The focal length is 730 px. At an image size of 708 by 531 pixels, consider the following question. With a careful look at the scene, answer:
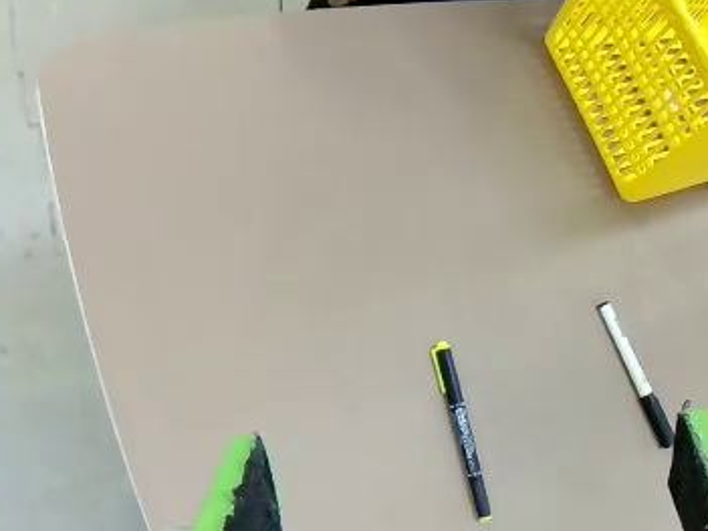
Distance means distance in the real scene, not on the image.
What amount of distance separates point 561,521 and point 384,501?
0.481ft

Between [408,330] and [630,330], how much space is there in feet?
0.693

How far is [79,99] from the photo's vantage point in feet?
1.664

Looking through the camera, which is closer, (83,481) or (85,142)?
(85,142)

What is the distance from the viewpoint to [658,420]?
57.0cm

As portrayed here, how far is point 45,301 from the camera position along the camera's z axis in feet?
4.203

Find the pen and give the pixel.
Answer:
(462, 429)

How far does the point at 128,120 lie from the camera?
0.515m

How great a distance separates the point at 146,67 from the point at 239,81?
0.074m

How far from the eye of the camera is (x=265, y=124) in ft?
1.810

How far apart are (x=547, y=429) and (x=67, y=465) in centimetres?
95.7

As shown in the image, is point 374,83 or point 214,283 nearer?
point 214,283

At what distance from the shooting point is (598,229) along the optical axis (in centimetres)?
62.7

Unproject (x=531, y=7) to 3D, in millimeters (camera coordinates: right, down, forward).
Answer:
(176, -263, 691)

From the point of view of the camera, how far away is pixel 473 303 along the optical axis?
1.834 feet

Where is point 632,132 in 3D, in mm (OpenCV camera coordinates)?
(241, -116, 593)

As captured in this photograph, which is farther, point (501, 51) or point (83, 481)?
point (83, 481)

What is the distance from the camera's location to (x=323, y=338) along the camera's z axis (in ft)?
1.676
